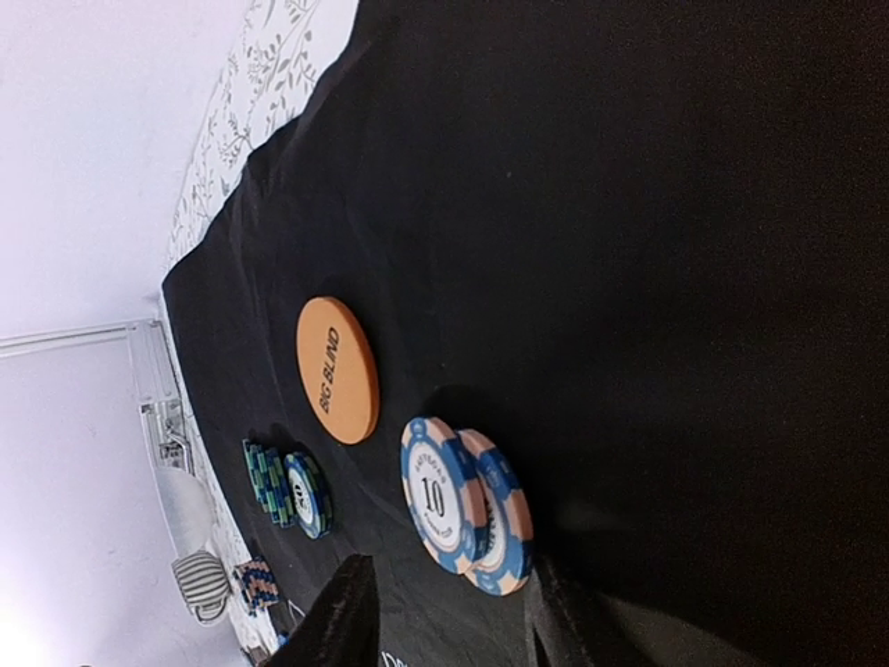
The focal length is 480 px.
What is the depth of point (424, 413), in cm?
11.7
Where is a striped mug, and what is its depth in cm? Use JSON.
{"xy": [202, 580], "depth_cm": 55.9}
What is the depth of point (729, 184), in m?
0.050
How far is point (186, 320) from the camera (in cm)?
30.0
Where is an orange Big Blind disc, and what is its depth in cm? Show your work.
Pixel: (338, 368)
Opposite edges: (320, 298), (356, 442)
Span in pixels = √((356 − 320)² + (442 − 298)²) = 148 px
Physical span ≈ 4.7 cm
Distance = focal length × physical span ÷ span in pixels = 480 × 4.7 ÷ 148 = 15.2 cm
